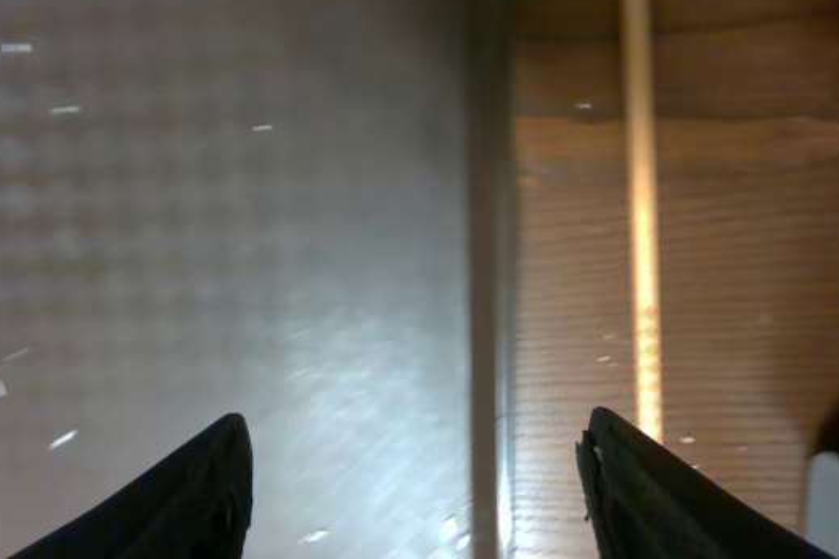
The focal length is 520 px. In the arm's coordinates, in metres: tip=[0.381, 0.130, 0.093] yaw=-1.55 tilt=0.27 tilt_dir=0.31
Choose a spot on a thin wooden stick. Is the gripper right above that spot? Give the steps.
Thin wooden stick: at (635, 28)
Going straight down, the gripper lands at: (430, 314)
Offset right in the image ≈ 0.066 m
Offset up in the image ≈ 0.100 m
Image right, in the arm's axes = (cos(yaw), sin(yaw)) = (cos(-1.55), sin(-1.55)) = (0.021, -1.000)
Image up, in the arm's axes = (-sin(yaw), cos(yaw)) = (1.000, 0.021)
Move = offset right × image right + offset up × image up = 0.066 × (0.021, -1.000) + 0.100 × (1.000, 0.021) = (0.101, -0.064) m
New position = tip + move = (0.381, 0.130) + (0.101, -0.064) = (0.482, 0.066) m
Length of the move = √(0.101² + (-0.064)²) = 0.120 m
Lined up (within 0.02 m)? 0.120 ≥ 0.02, so no
